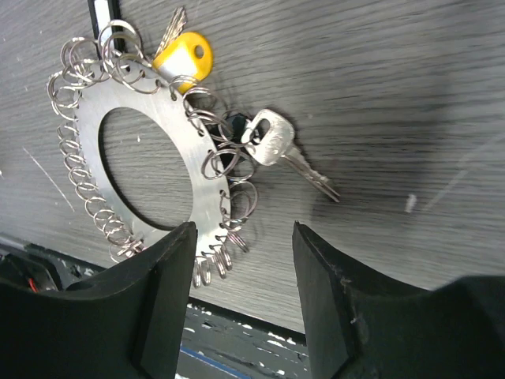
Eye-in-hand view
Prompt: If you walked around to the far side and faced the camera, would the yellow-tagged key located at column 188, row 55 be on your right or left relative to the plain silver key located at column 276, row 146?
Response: Right

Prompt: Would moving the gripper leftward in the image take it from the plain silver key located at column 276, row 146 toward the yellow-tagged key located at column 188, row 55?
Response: Yes

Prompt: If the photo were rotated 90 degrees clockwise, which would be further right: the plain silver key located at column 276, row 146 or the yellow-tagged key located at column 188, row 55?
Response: The yellow-tagged key

